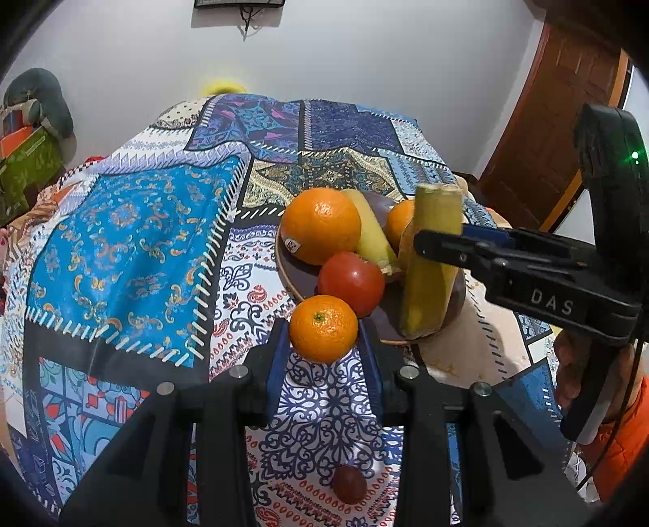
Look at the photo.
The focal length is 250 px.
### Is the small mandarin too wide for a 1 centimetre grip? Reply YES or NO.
YES.

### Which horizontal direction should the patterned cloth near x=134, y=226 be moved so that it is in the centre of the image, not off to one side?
right

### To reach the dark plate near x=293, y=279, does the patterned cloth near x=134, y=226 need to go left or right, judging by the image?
right

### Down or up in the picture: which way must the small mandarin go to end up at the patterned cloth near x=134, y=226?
up

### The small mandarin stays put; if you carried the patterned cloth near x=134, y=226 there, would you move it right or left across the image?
right

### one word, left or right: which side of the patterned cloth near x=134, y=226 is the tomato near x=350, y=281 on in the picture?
right

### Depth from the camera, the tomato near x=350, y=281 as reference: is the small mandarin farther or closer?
closer

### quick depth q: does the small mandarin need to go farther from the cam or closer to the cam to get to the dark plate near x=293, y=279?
farther

